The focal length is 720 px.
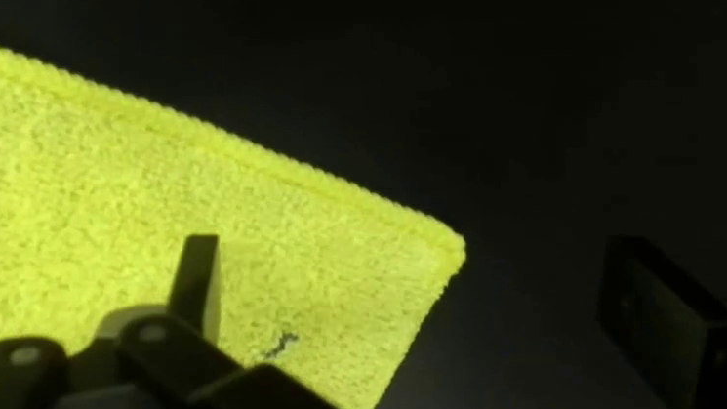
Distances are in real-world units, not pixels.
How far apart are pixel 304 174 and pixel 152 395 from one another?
0.235ft

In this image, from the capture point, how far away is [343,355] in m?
0.183

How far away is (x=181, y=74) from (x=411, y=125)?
54 mm

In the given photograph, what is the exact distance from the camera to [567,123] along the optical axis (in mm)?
179

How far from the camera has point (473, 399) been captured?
202mm

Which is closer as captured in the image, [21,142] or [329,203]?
[21,142]

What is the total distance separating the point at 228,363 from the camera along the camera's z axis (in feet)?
0.345

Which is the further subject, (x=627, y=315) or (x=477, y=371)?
(x=477, y=371)

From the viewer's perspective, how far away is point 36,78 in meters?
0.142

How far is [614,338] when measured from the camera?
0.544ft

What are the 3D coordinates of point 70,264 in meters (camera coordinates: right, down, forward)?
(-0.066, 0.014, 0.157)

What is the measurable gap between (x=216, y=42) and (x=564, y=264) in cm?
10.5

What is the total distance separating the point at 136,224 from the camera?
15.9 cm

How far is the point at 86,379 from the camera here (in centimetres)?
10.9

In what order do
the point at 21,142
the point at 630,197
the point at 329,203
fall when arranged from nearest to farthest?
the point at 21,142 → the point at 329,203 → the point at 630,197

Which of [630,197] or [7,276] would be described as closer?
[7,276]

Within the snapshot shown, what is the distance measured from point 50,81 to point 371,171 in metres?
0.075

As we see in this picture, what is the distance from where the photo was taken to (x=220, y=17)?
0.150 metres

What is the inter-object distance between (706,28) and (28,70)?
6.08 inches

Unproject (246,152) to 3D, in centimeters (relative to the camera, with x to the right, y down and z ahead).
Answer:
(-2.6, -1.2, 15.9)

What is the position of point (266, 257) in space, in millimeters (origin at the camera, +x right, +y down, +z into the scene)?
(-23, 12, 168)

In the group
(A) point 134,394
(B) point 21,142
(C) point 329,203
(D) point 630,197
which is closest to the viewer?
(A) point 134,394
